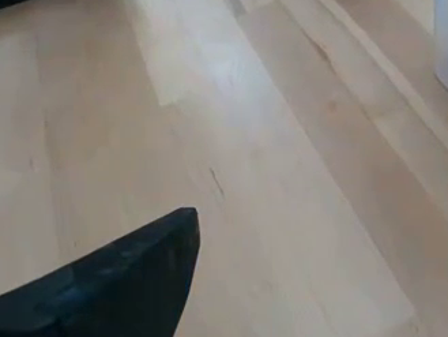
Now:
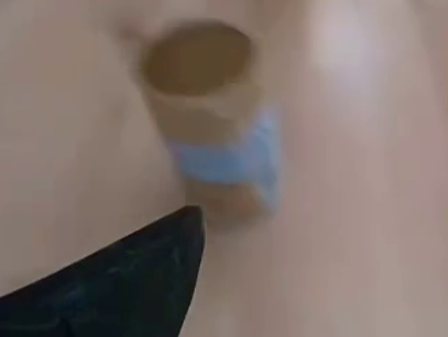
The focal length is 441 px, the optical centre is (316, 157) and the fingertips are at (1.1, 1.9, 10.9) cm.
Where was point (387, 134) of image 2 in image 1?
[246, 143]
